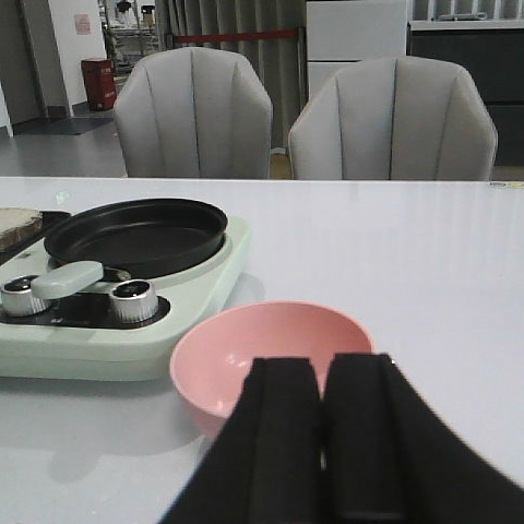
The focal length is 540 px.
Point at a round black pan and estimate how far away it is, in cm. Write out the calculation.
Position in the image: (155, 237)
Edge pixels: (46, 238), (223, 238)
Span in pixels = 223 - 46 = 177 px
Actual span: about 16.3 cm
Depth = focal length * actual span / span in pixels = 540 * 16.3 / 177 = 49.7 cm
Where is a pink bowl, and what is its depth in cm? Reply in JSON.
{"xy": [214, 355], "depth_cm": 38.0}
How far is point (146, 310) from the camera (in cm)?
39.1
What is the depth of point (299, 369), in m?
0.106
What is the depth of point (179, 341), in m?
0.361
